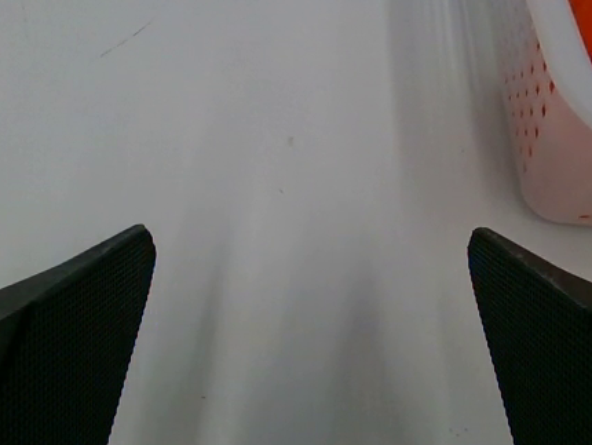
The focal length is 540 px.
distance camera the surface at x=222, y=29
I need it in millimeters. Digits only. 294
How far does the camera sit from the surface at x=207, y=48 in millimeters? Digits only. 287
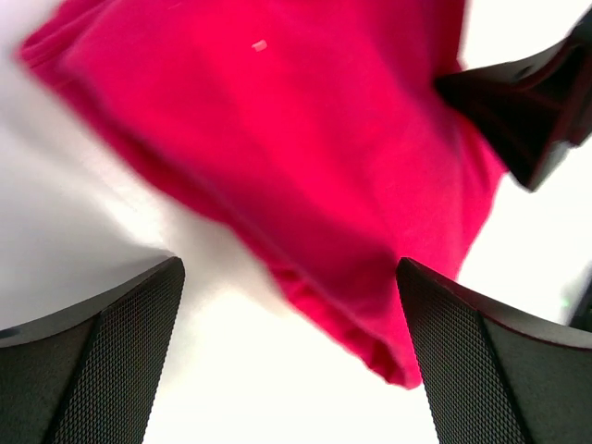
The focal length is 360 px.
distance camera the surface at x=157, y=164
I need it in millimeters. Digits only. 131
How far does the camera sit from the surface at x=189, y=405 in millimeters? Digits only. 161
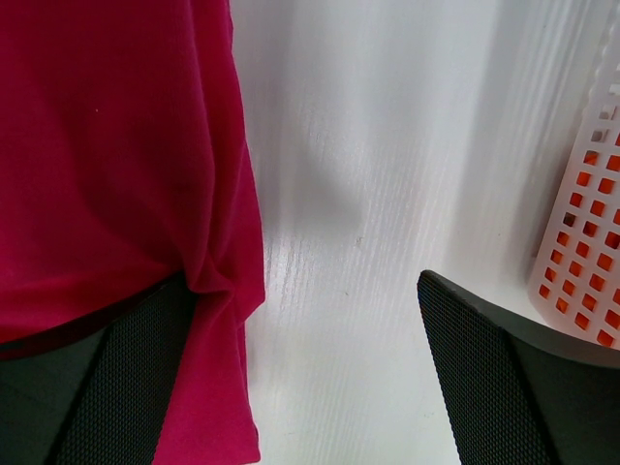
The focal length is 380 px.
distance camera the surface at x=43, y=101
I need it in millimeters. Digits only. 113
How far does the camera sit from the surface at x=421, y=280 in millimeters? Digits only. 148
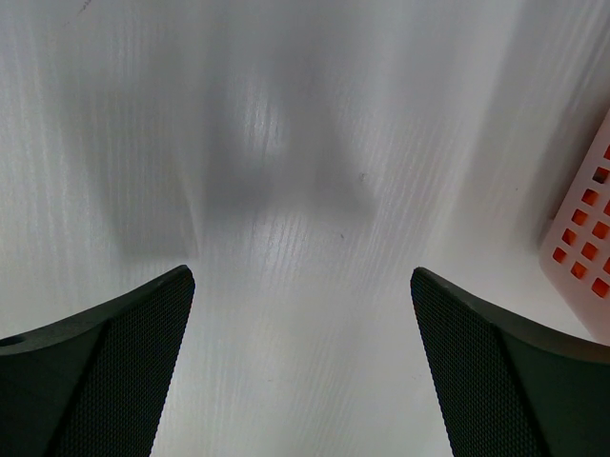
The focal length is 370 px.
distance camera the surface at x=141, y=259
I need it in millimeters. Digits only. 153
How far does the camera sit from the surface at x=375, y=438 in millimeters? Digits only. 257
